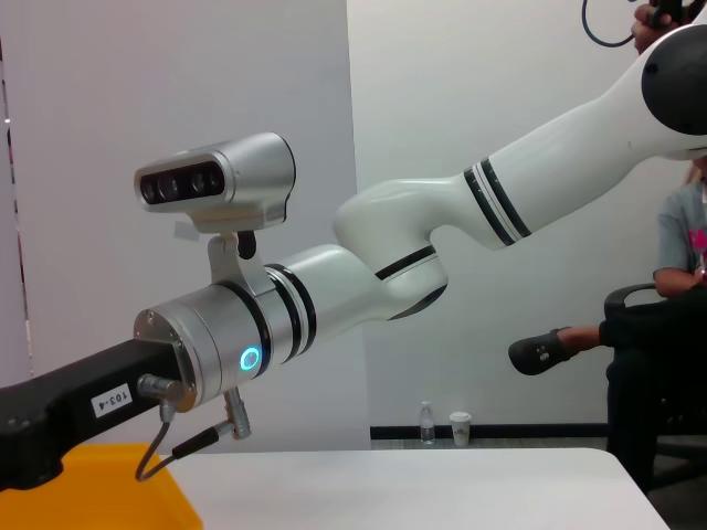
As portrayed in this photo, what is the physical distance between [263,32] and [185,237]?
0.819 ft

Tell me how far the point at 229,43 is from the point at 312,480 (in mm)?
484

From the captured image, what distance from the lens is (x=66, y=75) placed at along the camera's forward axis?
767mm

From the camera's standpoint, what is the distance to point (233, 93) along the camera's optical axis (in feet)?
2.508

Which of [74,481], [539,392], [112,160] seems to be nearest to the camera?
[74,481]

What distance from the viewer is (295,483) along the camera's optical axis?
68.8 cm

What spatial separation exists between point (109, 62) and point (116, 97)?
0.128 feet

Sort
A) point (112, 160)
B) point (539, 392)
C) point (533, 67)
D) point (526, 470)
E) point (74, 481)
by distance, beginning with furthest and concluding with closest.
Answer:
point (539, 392) → point (533, 67) → point (112, 160) → point (526, 470) → point (74, 481)

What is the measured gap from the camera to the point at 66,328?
2.640 ft

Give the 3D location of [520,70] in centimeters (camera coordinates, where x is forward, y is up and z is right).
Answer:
(230.6, 67.4, 59.7)

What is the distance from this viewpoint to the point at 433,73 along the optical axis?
231.5 centimetres

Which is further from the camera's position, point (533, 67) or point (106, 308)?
point (533, 67)

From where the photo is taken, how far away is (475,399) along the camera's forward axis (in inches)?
105.94

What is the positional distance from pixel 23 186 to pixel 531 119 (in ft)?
6.199

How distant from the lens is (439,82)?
7.600 ft

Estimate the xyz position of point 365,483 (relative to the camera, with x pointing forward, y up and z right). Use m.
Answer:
(0.677, -0.216, 0.020)

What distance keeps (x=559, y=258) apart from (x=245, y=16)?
2.013 metres

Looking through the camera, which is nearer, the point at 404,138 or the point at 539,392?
the point at 404,138

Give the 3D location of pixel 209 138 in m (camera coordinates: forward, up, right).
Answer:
(0.772, 0.148, -0.156)

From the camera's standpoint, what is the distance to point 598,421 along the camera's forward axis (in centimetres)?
268.8

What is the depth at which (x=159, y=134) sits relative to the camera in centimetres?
77.3

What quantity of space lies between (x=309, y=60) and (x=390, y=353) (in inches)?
79.00

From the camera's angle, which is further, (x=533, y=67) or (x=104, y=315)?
(x=533, y=67)
